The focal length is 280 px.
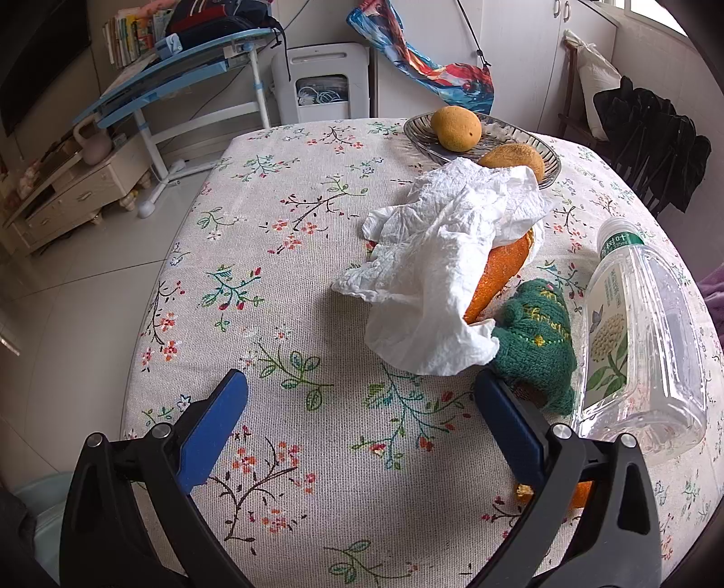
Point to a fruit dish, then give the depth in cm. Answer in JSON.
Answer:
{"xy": [548, 158], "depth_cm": 19.7}

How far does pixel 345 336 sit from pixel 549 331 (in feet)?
0.29

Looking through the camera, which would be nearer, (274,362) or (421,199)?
(274,362)

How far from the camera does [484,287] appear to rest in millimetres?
115

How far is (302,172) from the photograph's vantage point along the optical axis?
7.90 inches

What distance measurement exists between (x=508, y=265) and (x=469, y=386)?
0.201ft

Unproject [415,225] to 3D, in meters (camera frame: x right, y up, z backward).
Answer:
(0.030, 0.038, -0.147)

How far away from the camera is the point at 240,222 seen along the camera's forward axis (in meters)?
0.17

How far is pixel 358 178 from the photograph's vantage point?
0.19 m

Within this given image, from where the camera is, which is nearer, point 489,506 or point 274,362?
point 489,506

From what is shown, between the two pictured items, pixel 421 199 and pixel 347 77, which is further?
pixel 347 77

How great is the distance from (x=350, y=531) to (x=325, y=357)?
75 millimetres

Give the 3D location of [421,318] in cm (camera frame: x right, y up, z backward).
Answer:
(1.9, -0.7, -8.2)

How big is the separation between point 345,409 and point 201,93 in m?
1.41

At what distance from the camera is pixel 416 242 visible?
0.379 feet

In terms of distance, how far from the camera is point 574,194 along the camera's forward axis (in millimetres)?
193

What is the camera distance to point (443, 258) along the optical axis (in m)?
0.09

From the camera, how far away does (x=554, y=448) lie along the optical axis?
2.18 inches
